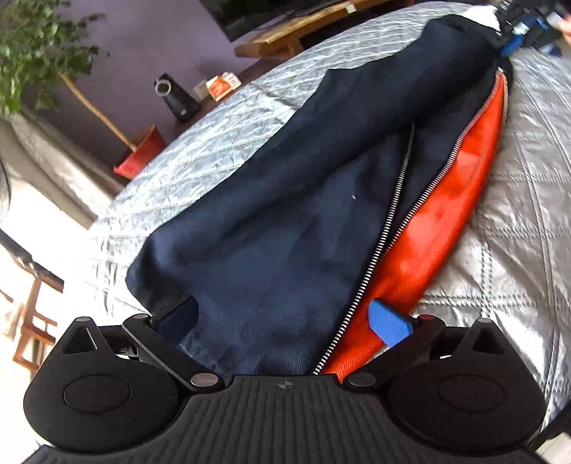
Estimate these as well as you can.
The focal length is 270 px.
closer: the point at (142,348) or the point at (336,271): the point at (142,348)
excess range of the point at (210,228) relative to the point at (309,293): 3 inches
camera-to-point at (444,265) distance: 5 inches
